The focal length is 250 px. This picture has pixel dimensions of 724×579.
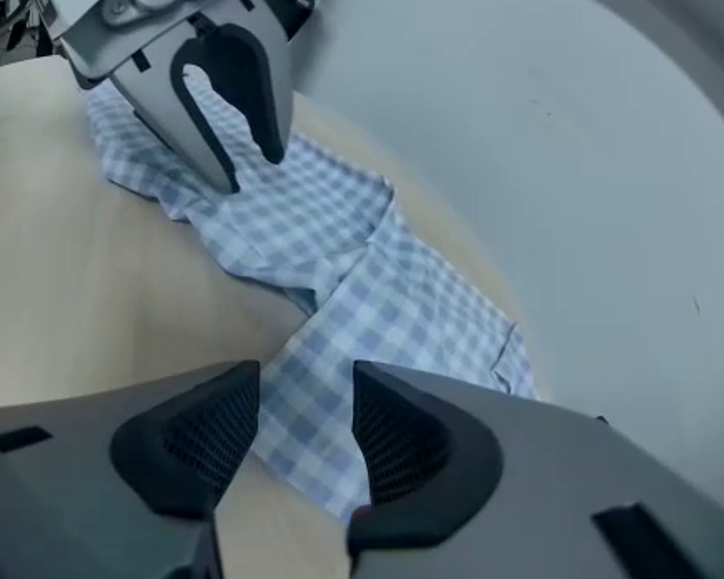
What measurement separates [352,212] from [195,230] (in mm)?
147

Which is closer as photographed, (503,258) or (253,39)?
(253,39)

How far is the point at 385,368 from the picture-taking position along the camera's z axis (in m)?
0.112

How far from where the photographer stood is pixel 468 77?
1.679ft

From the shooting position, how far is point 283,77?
0.380ft

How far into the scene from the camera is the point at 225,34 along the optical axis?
3.02 inches

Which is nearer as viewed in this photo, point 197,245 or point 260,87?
point 260,87

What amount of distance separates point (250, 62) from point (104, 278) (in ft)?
0.507

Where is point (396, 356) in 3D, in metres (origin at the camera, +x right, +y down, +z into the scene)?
(0.024, 0.045, 0.174)

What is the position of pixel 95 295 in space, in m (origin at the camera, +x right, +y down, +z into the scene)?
(-0.138, 0.011, 0.090)

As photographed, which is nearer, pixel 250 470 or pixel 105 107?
pixel 250 470

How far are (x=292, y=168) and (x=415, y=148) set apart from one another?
578 millimetres

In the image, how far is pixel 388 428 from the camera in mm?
92

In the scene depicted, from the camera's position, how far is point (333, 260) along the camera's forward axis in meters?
0.190

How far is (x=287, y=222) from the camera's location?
7.37 inches

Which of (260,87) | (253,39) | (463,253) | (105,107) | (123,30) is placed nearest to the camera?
(123,30)

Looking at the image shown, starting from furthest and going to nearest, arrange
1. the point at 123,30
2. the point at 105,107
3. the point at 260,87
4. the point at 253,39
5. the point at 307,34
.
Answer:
1. the point at 307,34
2. the point at 105,107
3. the point at 260,87
4. the point at 253,39
5. the point at 123,30

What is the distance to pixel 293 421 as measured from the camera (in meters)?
0.122

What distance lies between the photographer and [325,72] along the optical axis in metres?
0.685

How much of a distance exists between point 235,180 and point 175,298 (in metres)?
0.079

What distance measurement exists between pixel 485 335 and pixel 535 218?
0.533 meters

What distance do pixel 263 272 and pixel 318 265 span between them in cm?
4.2

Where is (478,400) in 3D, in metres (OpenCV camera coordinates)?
(0.038, 0.036, 0.080)
